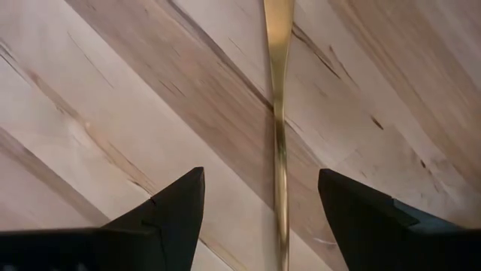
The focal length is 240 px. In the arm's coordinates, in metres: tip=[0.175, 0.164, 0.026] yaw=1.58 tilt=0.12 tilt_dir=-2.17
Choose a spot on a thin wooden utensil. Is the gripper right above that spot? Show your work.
Thin wooden utensil: pixel (279, 113)
Spot straight below the gripper: (269, 149)
Offset right in the image ≈ 0.005 m
Offset up in the image ≈ 0.021 m
Image right, in the arm's axes = (cos(yaw), sin(yaw)) = (cos(1.58), sin(1.58)) = (-0.009, 1.000)
Image up, in the arm's axes = (-sin(yaw), cos(yaw)) = (-1.000, -0.009)
Move = offset right × image right + offset up × image up = 0.005 × (-0.009, 1.000) + 0.021 × (-1.000, -0.009) = (-0.021, 0.005) m
Goal = tip + move = (0.175, 0.164) + (-0.021, 0.005) = (0.154, 0.169) m
Distance to move = √((-0.021)² + 0.005²) = 0.022 m
Lined up (within 0.02 m)? 0.022 ≥ 0.02, so no
